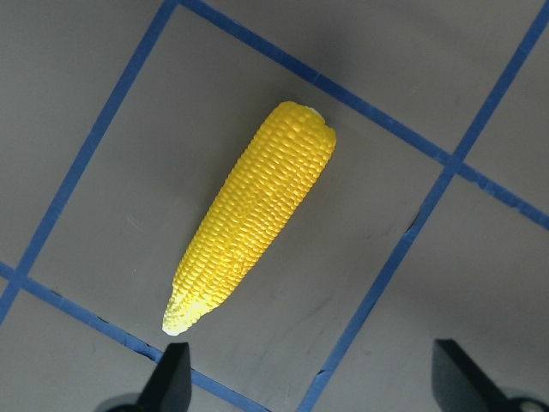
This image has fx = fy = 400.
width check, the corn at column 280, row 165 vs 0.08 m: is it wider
nope
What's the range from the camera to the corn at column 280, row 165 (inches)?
Depth: 9.8 in.
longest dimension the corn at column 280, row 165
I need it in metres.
I make the corn at column 280, row 165 about 0.181 m.
